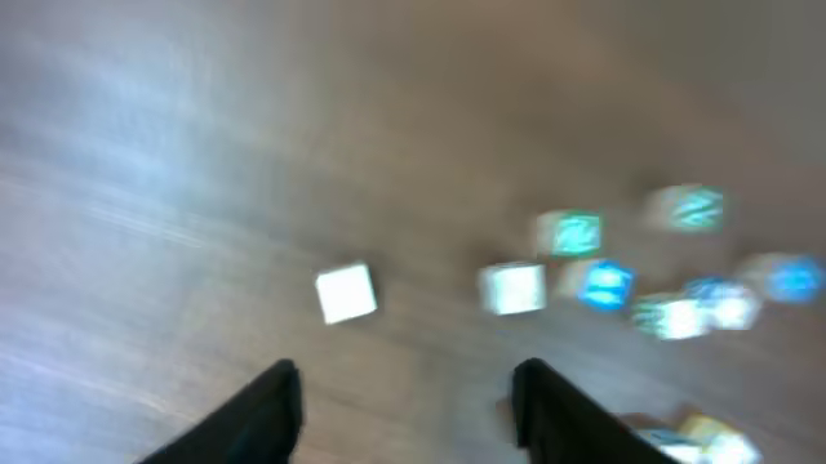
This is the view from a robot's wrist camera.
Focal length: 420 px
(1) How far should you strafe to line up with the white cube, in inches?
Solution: 1.7 inches to the left
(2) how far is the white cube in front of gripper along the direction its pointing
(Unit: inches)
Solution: 6.3 inches
